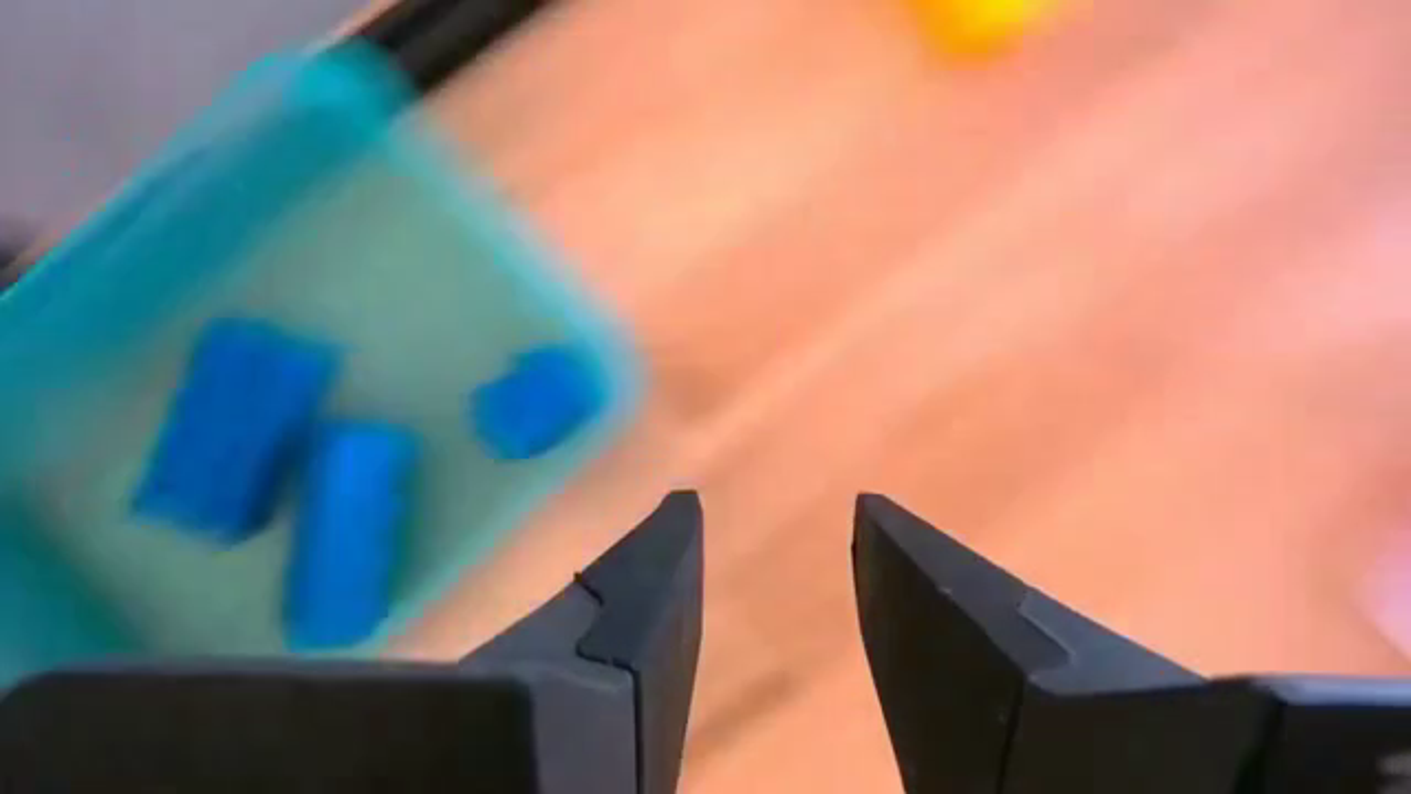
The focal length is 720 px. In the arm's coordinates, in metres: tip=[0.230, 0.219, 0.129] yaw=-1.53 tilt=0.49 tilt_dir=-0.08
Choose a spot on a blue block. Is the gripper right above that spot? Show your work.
Blue block: at (256, 384)
Spot straight below the gripper: (718, 514)
Offset right in the picture ≈ -0.141 m
Offset up in the picture ≈ 0.041 m
Picture right, in the arm's axes = (cos(yaw), sin(yaw)) = (cos(-1.53), sin(-1.53)) = (0.041, -0.999)
Picture up, in the arm's axes = (-sin(yaw), cos(yaw)) = (0.999, 0.041)
Move = offset right × picture right + offset up × picture up = -0.141 × (0.041, -0.999) + 0.041 × (0.999, 0.041) = (0.035, 0.143) m
New position = tip + move = (0.230, 0.219) + (0.035, 0.143) = (0.265, 0.362) m
Length of the move = √(0.035² + 0.143²) = 0.147 m
Lined up (within 0.02 m)? 0.147 ≥ 0.02, so no
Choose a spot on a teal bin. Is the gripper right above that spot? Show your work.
Teal bin: at (305, 219)
Spot straight below the gripper: (718, 514)
Offset right in the picture ≈ -0.138 m
Offset up in the picture ≈ 0.099 m
Picture right, in the arm's axes = (cos(yaw), sin(yaw)) = (cos(-1.53), sin(-1.53)) = (0.041, -0.999)
Picture up, in the arm's axes = (-sin(yaw), cos(yaw)) = (0.999, 0.041)
Move = offset right × picture right + offset up × picture up = -0.138 × (0.041, -0.999) + 0.099 × (0.999, 0.041) = (0.093, 0.142) m
New position = tip + move = (0.230, 0.219) + (0.093, 0.142) = (0.323, 0.361) m
Length of the move = √(0.093² + 0.142²) = 0.170 m
Lined up (within 0.02 m)? 0.170 ≥ 0.02, so no
